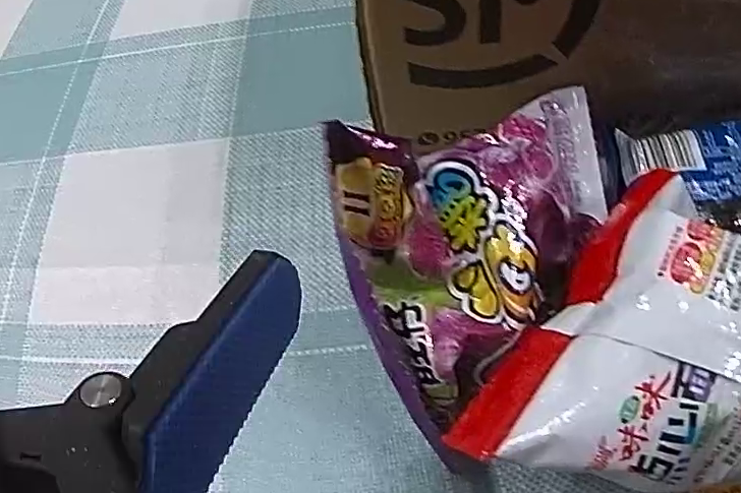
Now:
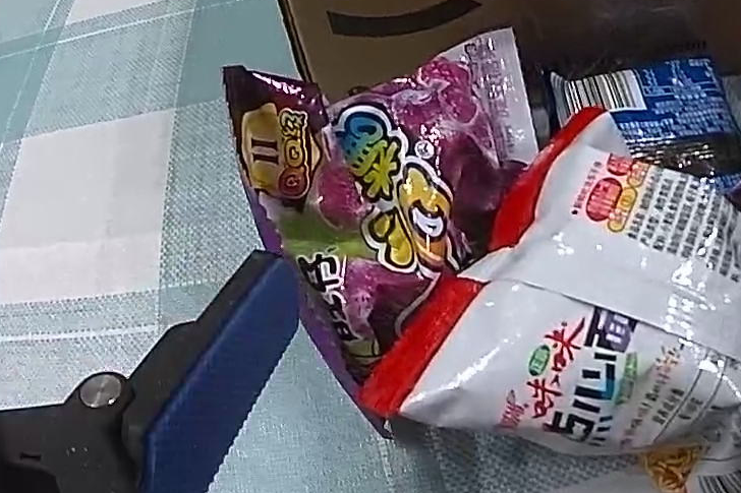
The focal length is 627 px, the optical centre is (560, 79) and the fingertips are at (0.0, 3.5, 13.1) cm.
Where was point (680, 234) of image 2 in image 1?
out of view
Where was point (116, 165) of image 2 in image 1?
[169, 190]
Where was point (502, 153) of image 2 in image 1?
[572, 207]
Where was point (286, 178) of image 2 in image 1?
[376, 230]
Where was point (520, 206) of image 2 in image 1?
[599, 263]
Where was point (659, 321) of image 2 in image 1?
[733, 373]
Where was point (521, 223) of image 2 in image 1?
[601, 279]
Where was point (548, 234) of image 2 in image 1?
[633, 293]
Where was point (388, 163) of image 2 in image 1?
[475, 218]
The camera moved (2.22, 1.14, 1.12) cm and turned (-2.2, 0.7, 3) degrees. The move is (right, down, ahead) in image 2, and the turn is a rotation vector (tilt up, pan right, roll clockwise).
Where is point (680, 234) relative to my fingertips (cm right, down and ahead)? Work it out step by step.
Same point in image 1: out of view, so can't triangulate
Estimated depth ≈ 13.7 cm
Right of the camera = (x − centre x) × depth / focal length = (680 − 560) × 13.7 / 627 = 2.6 cm
Down from the camera = (y − centre y) × depth / focal length = (234 − 79) × 13.7 / 627 = 3.4 cm
From the fingertips = (right, down, depth) − fingertips = (2.6, 3.4, 13.7) − (0.0, 3.5, 13.1) = (2.6, -0.1, 0.6) cm
Between the fingers? maybe
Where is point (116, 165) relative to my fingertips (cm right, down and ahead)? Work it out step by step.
Same point in image 1: (169, 190)
Lens distortion: too large to triangulate
Estimated depth ≈ 22.1 cm
Right of the camera ≈ -19.3 cm
Down from the camera ≈ 3.8 cm
From the fingertips = (right, down, depth) − fingertips = (-19.3, 3.8, 22.1) − (0.0, 3.5, 13.1) = (-19.3, 0.3, 9.0) cm
Between the fingers? no
